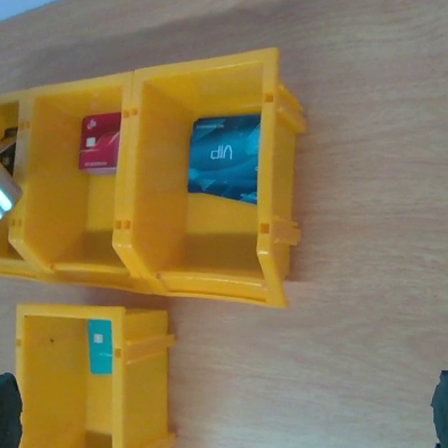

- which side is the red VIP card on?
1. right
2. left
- 2
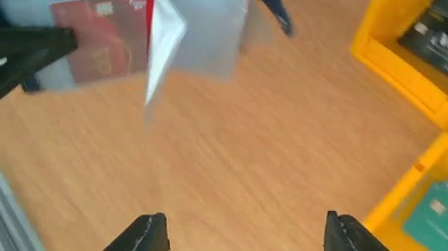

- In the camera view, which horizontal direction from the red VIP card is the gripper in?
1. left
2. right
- 2
